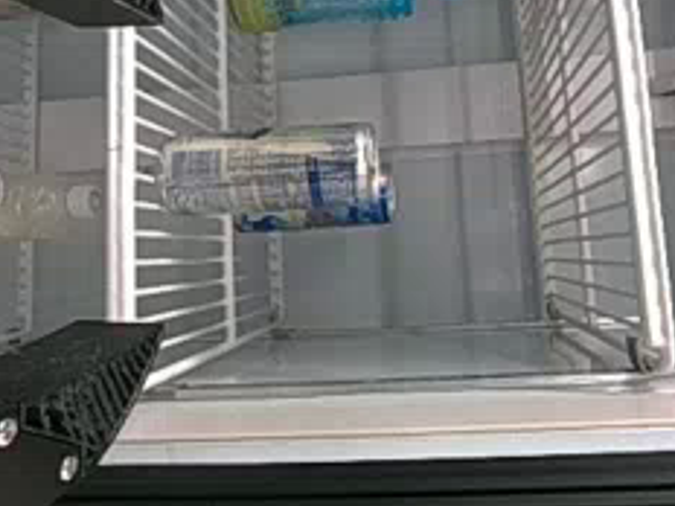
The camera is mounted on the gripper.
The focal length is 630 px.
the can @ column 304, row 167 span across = 5 cm
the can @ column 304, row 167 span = 13 cm
